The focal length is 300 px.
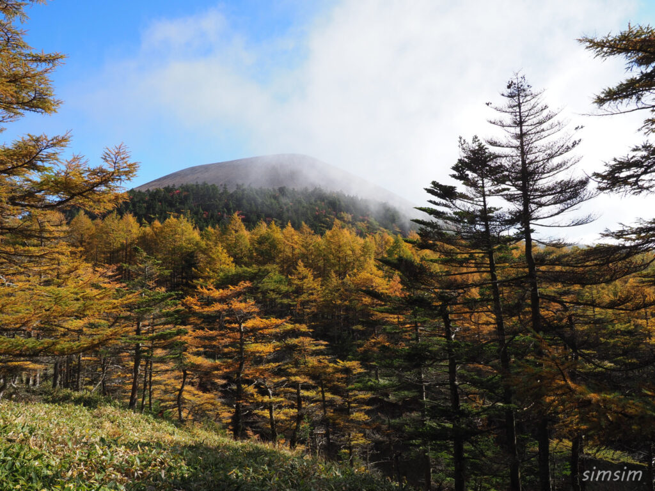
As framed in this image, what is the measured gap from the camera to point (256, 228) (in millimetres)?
52406

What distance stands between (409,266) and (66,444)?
856cm

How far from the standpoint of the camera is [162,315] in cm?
1875

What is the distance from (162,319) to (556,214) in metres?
21.6

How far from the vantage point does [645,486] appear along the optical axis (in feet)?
57.4

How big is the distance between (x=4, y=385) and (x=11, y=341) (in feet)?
55.9

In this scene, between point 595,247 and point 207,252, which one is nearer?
point 595,247

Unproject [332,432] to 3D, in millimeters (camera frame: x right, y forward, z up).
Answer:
(452, 25281, -15555)

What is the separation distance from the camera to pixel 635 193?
5770mm

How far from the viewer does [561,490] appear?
18.9 m

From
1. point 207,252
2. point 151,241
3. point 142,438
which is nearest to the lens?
point 142,438

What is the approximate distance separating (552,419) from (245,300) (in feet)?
65.4

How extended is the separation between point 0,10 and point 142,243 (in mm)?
44228

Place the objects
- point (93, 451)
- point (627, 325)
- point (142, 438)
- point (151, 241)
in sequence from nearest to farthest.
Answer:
point (93, 451), point (142, 438), point (627, 325), point (151, 241)

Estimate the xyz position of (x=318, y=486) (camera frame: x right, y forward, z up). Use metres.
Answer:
(-0.19, 6.32, -5.01)

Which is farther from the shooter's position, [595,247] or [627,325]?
[627,325]

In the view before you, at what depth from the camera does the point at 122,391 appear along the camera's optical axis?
2556 centimetres

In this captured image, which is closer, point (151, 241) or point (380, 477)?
point (380, 477)

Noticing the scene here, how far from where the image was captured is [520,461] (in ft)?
29.0

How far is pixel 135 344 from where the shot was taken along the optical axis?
18.0 metres

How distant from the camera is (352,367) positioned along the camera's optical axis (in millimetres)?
20031

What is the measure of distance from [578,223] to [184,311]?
26.9 metres

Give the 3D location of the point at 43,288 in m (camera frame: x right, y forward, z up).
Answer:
(-5.88, 6.29, -0.88)
